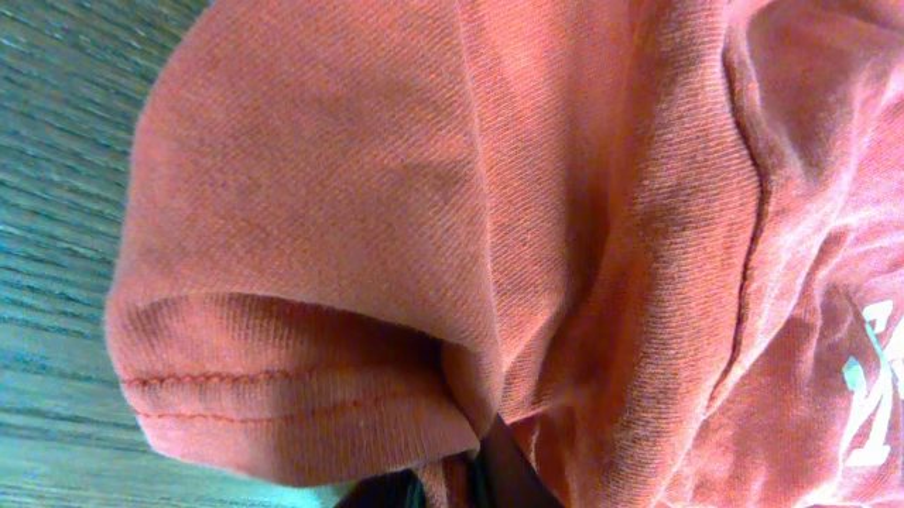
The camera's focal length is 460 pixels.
Q1. What lateral offset do the fingertips have to make up to be aligned with the orange cloth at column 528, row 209?
A1. 17 mm right

Q2. Quick one: in the hand's frame, is the orange cloth up or down from the tool line, and how far?
(A) 38 mm down
(B) 38 mm up
A2. (B)

Q3. How far ahead of the fingertips, along the approach axis, is the orange cloth?
A3. 21 mm

